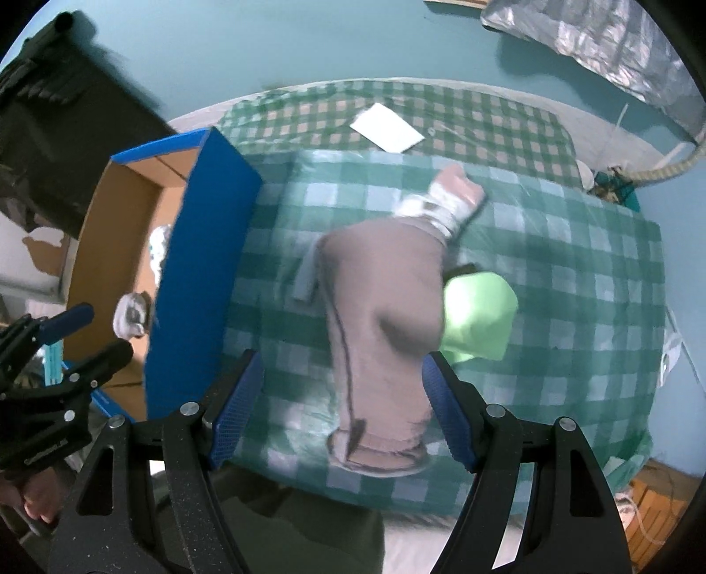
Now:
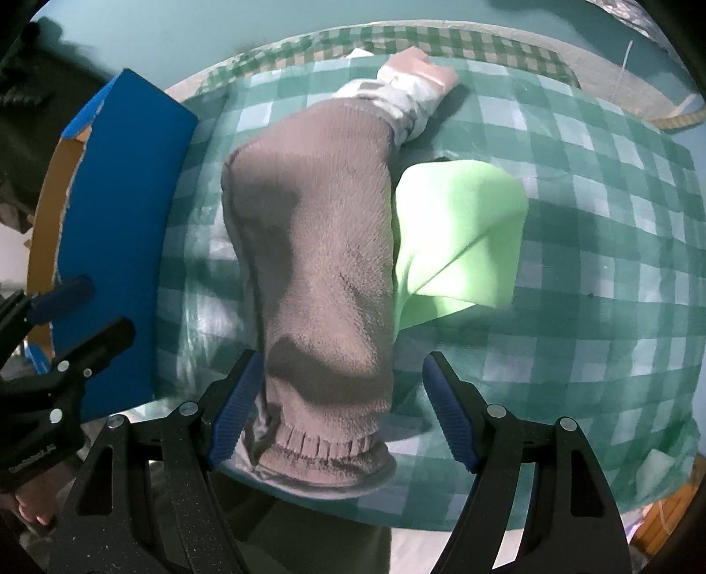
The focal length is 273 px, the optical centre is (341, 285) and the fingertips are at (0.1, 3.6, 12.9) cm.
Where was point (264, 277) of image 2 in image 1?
[354, 339]
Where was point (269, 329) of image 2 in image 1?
[357, 374]
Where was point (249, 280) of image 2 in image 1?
[340, 339]
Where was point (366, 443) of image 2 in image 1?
[418, 440]
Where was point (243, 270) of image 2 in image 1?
[335, 332]
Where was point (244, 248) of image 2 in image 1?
[336, 316]
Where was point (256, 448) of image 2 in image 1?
[347, 450]
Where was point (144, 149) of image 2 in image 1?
[224, 206]
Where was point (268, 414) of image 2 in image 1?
[353, 425]
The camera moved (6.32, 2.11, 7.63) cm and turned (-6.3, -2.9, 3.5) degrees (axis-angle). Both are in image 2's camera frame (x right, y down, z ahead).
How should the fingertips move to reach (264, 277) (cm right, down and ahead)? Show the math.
Same point in image 1: (354, 339)
Lens distortion: small
Without the rotation = (354, 339) rotated by (6.3, 2.9, -3.5) degrees = (370, 307)
Disparity in x = 370 - 264 = 106 px
Pixels from centre = 370 - 341 = 29 px
Depth = (focal length × move right - pixels from centre × move ahead) / disparity = (273 × 6.32 - 29 × 7.63) / 106 = (1725.36 - 221.27) / 106 = 1504.09 / 106 = 14.2 cm
Right of the camera ≈ -4.2 cm
Down from the camera ≈ -0.5 cm
Offset = (right, down, depth) - fingertips = (-4.2, -0.5, 14.2) - (0.1, 3.6, 12.9) = (-4.3, -4.1, 1.3) cm
Would the fingertips close on that exact spot? no
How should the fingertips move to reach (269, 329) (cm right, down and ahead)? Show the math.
Same point in image 1: (357, 374)
Lens distortion: small
Without the rotation = (357, 374) rotated by (6.3, 2.9, -3.5) degrees = (375, 341)
Disparity in x = 375 - 269 = 106 px
Pixels from centre = 375 - 341 = 34 px
Depth = (focal length × move right - pixels from centre × move ahead) / disparity = (273 × 6.32 - 34 × 7.63) / 106 = (1725.36 - 259.42) / 106 = 1465.94 / 106 = 13.8 cm
Right of the camera = (x - centre x) × depth / focal length = (269 - 341) × 13.8 / 273 = -3.6 cm
Down from the camera = (y - centre y) × depth / focal length = (329 - 285) × 13.8 / 273 = 2.2 cm
Offset = (right, down, depth) - fingertips = (-3.6, 2.2, 13.8) - (0.1, 3.6, 12.9) = (-3.7, -1.4, 0.9) cm
Would the fingertips close on that exact spot? maybe
